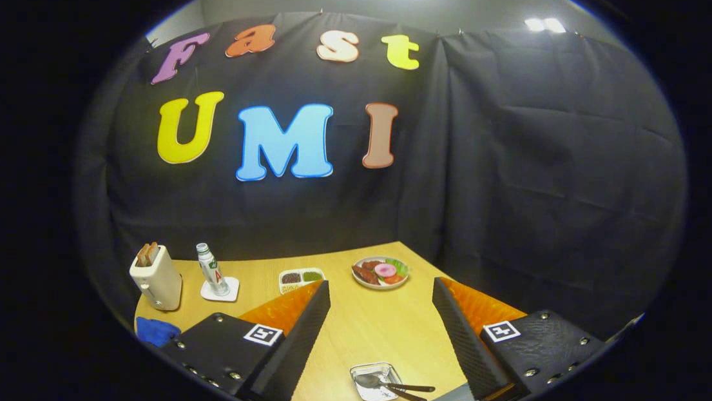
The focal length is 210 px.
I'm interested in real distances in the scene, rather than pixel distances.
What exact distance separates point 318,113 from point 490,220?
2.866ft

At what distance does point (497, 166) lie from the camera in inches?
28.93

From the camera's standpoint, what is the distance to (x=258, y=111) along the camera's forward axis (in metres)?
0.654

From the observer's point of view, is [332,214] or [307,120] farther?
[332,214]

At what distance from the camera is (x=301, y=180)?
782 mm

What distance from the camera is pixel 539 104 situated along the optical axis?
1.696 feet

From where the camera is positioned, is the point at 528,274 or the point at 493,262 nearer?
the point at 528,274

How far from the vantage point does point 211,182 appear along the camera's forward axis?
2.156 ft

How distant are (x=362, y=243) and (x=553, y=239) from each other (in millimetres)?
846

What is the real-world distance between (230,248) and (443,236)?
1.006 meters

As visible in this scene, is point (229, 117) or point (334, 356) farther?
point (229, 117)

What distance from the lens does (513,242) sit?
69.4 cm

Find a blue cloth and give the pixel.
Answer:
[156, 331]

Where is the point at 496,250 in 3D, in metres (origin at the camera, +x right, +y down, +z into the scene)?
(0.612, 0.258, 0.760)

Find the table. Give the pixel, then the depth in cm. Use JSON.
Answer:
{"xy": [365, 321], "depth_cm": 48.0}

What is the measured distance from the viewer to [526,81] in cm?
52.9

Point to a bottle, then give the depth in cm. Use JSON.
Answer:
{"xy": [211, 268], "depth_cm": 48.6}

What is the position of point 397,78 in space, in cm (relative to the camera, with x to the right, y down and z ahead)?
(16.5, -62.6, 78.7)

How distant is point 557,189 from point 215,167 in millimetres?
1294

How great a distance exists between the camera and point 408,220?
3.255 ft

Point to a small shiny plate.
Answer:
(372, 371)

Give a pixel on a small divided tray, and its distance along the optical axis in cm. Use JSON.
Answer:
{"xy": [301, 277], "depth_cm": 68.5}

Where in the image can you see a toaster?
[156,277]
